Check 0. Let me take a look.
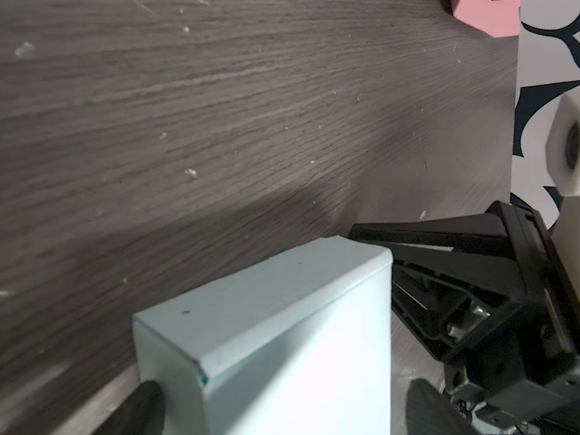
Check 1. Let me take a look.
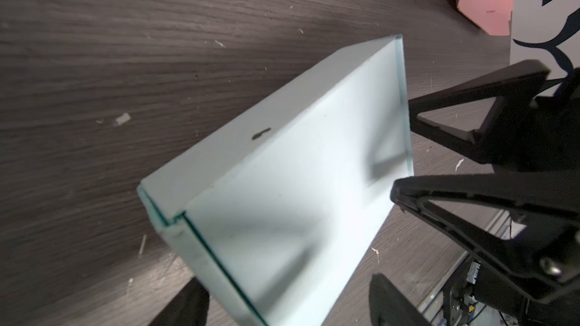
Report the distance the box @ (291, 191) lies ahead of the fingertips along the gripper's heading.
1.6 centimeters.
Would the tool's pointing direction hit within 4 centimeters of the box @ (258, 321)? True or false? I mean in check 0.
True.
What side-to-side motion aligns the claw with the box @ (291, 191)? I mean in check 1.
0.3 centimeters to the right.
